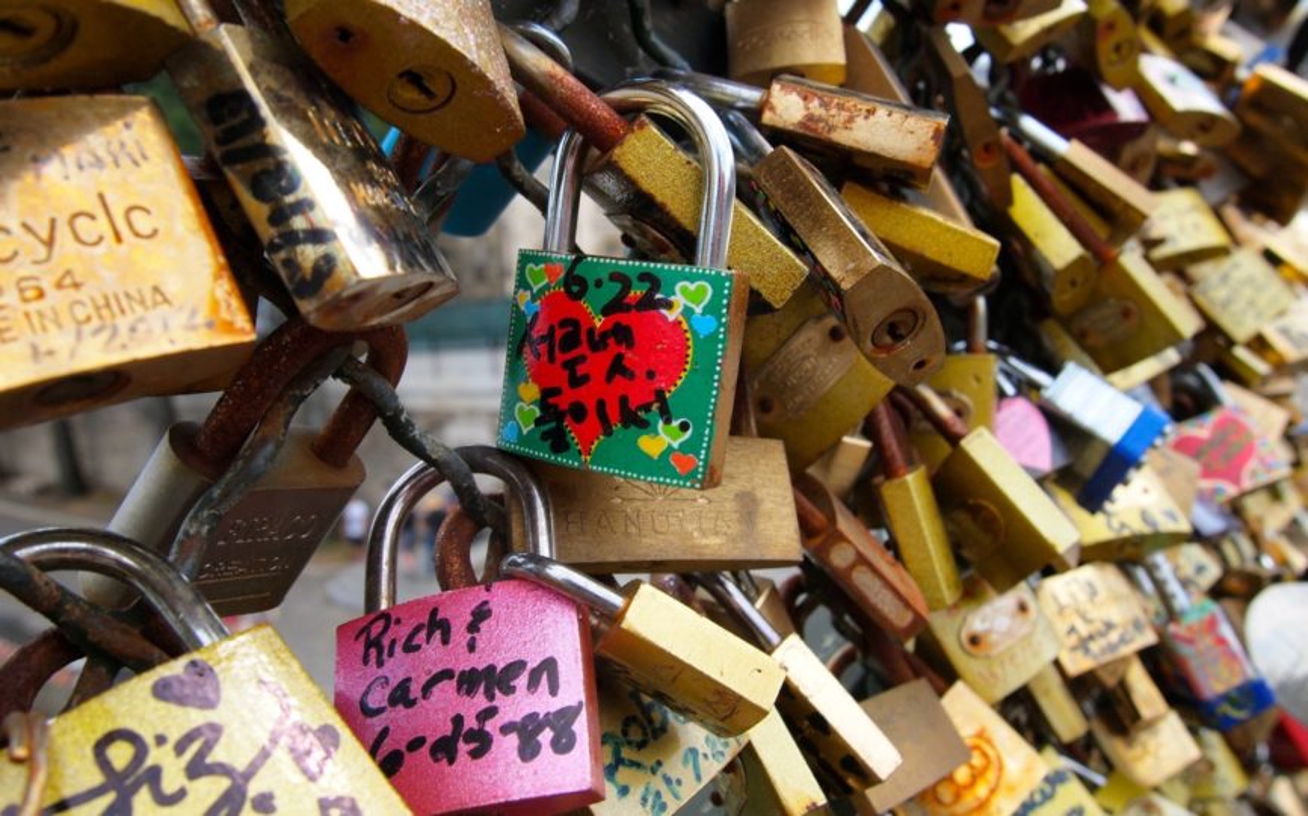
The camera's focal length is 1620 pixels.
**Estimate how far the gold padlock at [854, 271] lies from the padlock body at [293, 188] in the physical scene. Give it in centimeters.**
I get 10.2 cm.

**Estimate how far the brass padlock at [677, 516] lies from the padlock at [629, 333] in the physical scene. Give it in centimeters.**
I get 3.9 cm.

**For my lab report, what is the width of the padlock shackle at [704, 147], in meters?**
Close to 0.034 m.

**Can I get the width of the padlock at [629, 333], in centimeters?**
Roughly 4.0 cm.

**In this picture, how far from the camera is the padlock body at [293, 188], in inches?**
About 9.0 in from the camera.

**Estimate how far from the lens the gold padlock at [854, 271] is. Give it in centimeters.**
It's roughly 28.2 cm from the lens.

